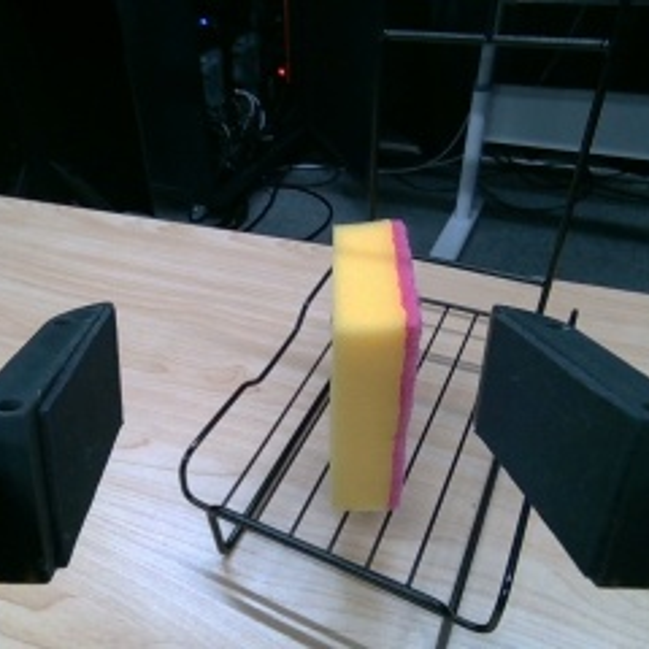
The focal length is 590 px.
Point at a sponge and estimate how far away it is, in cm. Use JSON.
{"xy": [377, 317], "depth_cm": 19.9}
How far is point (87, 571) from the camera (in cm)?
29.3
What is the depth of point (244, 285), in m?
0.470
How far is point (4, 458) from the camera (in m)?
0.068
